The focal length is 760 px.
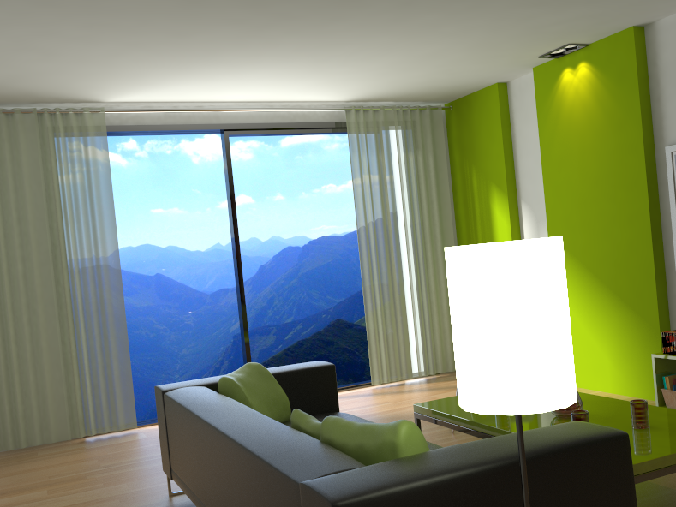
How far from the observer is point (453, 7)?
177 inches

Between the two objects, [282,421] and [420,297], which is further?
[420,297]

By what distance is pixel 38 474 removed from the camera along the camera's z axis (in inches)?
198

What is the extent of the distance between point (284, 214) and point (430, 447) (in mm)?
9885

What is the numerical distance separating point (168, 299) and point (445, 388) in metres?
7.02

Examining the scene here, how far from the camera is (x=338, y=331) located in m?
13.0

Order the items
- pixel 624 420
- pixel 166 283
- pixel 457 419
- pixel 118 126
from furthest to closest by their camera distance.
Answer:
pixel 166 283, pixel 118 126, pixel 457 419, pixel 624 420

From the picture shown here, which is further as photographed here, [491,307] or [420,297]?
[420,297]

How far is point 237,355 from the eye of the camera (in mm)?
12867

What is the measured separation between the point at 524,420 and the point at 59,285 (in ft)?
12.6

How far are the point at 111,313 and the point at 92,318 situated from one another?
15 centimetres

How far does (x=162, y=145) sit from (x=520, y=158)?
7.50 metres

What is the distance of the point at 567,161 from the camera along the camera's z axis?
597 cm

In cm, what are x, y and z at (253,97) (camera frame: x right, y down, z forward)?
(-71, -131, 640)

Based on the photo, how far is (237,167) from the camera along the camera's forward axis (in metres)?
12.9

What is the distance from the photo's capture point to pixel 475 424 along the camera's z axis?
150 inches

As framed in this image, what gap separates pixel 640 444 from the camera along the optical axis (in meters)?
3.11

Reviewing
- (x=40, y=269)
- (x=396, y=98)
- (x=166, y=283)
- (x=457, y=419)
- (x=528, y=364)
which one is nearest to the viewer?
(x=528, y=364)

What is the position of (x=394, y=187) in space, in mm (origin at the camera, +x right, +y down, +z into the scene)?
(531, -622, 7137)

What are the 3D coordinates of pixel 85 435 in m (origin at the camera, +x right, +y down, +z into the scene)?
(-1.98, 1.43, 5.98)

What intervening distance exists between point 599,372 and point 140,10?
13.7 ft

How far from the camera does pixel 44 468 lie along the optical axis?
5166mm
